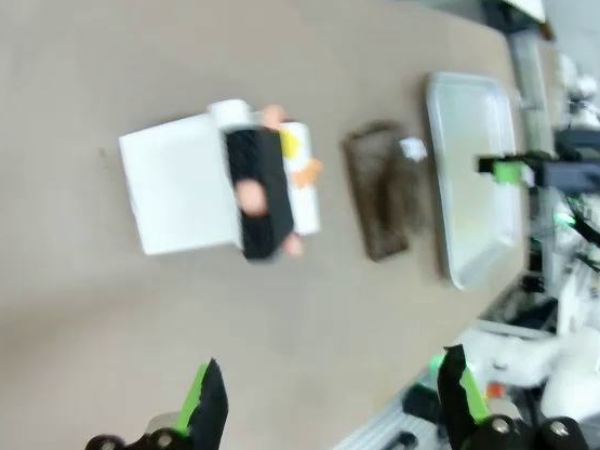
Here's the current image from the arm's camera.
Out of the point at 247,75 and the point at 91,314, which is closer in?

the point at 91,314

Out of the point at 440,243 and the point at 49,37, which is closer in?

the point at 49,37

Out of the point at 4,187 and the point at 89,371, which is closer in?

the point at 4,187

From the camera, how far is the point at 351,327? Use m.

0.487 meters

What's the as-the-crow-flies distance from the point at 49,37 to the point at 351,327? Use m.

0.461 meters

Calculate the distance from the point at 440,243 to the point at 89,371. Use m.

0.529 meters

